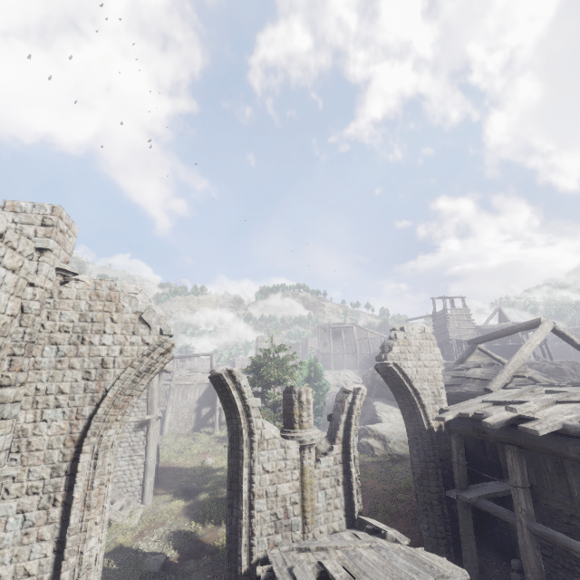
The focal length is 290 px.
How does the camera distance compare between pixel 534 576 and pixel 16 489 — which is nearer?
pixel 16 489

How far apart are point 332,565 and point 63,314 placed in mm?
8431

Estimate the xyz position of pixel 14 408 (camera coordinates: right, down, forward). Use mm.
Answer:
(-6220, 2675, 6559)

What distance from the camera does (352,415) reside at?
9.93 meters

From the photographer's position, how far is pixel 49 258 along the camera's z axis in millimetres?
7484

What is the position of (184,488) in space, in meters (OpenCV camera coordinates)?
(-6.18, 11.60, 16.98)

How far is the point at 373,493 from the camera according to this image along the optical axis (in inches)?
625

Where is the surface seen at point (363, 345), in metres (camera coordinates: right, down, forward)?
(14.19, 10.71, 55.72)

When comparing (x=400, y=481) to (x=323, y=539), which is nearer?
(x=323, y=539)

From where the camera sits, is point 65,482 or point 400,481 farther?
point 400,481

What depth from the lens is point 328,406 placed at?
3884cm

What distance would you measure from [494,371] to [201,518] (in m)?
15.5

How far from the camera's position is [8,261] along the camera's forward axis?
643cm

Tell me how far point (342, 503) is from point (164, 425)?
28.2m

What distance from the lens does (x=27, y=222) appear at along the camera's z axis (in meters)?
7.50

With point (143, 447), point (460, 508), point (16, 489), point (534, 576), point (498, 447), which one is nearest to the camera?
point (16, 489)

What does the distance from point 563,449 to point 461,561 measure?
6416mm

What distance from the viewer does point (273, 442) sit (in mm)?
8672

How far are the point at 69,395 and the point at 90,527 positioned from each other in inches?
118

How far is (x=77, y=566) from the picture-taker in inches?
247

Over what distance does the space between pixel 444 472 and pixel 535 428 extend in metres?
5.88

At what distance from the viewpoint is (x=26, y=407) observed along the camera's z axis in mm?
6789

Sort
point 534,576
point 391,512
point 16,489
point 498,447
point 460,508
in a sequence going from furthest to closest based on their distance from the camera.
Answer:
point 391,512 > point 498,447 > point 460,508 > point 534,576 > point 16,489
